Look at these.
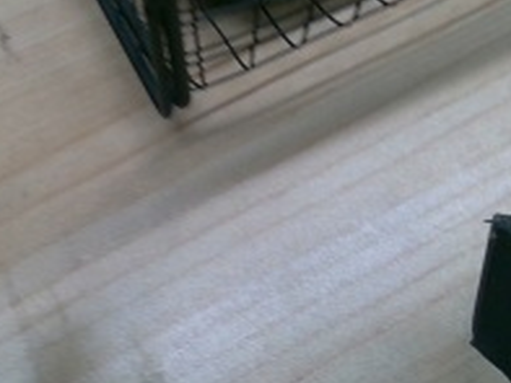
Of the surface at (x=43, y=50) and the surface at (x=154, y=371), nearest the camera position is the surface at (x=154, y=371).
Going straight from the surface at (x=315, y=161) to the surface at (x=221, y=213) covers 26 millimeters.
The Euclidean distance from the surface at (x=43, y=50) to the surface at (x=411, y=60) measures 97 millimeters.
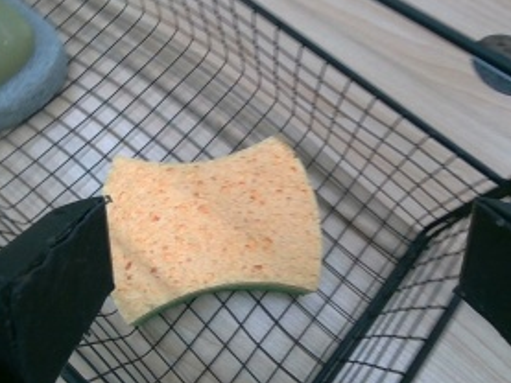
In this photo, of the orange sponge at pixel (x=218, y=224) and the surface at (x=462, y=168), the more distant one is the surface at (x=462, y=168).
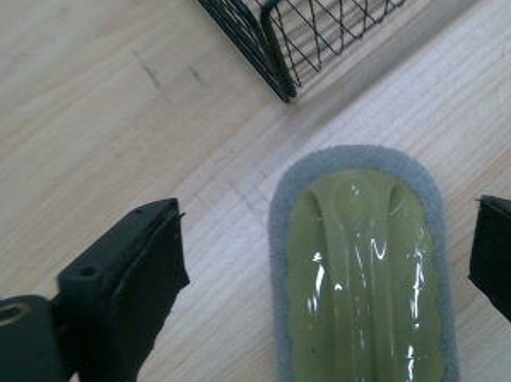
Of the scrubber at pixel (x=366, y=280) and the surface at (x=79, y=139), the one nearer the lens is the scrubber at pixel (x=366, y=280).
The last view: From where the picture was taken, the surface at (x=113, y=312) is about 68 millimeters away.
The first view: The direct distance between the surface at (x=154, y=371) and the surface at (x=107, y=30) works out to 93 millimeters.
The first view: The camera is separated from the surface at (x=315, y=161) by 138 millimeters.
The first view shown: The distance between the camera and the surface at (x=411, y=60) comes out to 151 millimeters.
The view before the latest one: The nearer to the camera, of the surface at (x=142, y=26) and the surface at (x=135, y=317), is the surface at (x=135, y=317).
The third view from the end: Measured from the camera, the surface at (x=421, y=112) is 145 millimeters away.
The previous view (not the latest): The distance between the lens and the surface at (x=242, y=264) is 176 millimeters.
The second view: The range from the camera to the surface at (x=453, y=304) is 126 millimeters.
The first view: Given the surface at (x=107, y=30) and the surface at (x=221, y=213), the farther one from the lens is the surface at (x=107, y=30).
